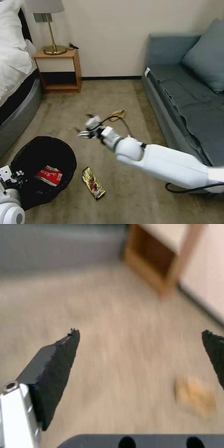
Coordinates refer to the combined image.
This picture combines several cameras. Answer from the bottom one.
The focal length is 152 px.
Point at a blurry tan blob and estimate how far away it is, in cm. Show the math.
Pixel: (196, 397)
Endpoints: (173, 383), (216, 405)
Apparent size = √((216 − 173)² + (405 − 383)²) = 48 px
Real size ≈ 20.7 cm
Depth = focal length × real size / apparent size = 152 × 20.7 / 48 = 65.5 cm
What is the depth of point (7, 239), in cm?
62.8
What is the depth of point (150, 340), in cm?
72.0
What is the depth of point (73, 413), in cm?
43.1
